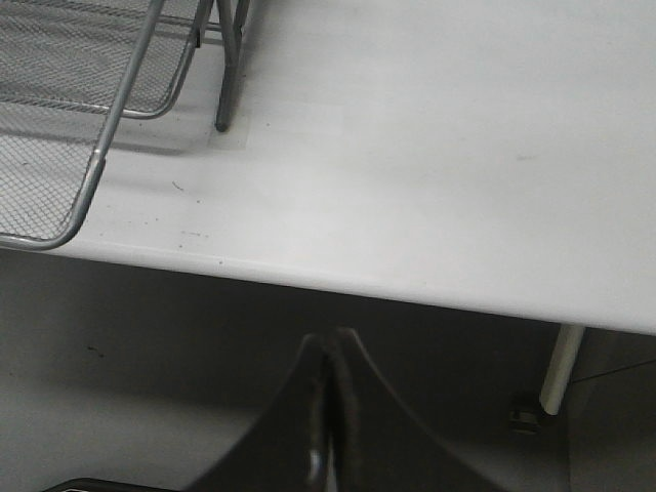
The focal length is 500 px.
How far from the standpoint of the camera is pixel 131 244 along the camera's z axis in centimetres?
36.6

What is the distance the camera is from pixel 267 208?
1.239 feet

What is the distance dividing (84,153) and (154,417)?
2.656 feet

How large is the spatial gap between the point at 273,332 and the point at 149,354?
27.0 centimetres

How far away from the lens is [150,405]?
1.06m

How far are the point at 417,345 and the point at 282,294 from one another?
313mm

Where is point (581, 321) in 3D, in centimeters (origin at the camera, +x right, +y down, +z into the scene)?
(17.9, 6.1, 35.5)

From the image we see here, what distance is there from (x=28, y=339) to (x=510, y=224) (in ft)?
3.61

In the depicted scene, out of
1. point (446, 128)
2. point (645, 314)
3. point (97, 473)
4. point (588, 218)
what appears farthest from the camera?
point (97, 473)

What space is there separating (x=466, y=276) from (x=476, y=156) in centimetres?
10.1

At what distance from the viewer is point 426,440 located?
0.07m

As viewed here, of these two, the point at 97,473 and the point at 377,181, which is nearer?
the point at 377,181

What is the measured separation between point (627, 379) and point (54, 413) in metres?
1.07

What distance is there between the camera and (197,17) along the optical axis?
13.86 inches

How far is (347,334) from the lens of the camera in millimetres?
116

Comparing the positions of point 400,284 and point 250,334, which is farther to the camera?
point 250,334

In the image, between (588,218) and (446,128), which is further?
(446,128)

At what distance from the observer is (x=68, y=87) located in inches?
15.66

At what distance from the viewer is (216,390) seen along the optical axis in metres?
1.07

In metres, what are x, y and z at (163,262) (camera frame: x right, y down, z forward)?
(-0.116, 0.021, 0.363)

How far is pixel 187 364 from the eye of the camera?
108.9 cm

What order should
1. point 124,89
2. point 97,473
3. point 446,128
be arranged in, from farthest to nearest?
point 97,473, point 446,128, point 124,89

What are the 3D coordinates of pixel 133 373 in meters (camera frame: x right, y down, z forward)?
(-0.407, 0.297, 1.083)
